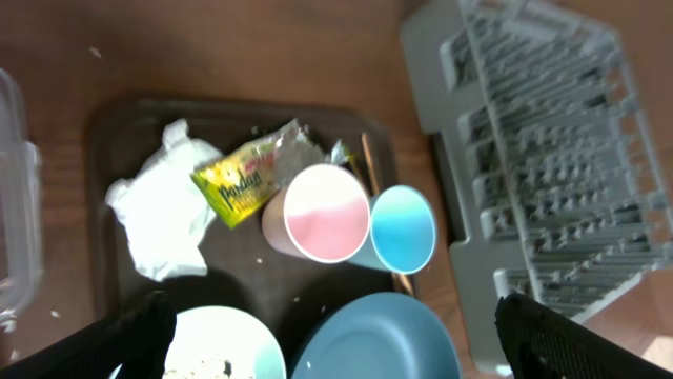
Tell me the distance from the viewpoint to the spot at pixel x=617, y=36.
0.662 metres.
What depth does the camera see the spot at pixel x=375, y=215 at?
0.339 metres.
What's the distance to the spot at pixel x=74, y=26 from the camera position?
0.277 metres.
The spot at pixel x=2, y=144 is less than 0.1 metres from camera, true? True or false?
False.
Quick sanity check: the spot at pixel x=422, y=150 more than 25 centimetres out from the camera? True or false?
True.
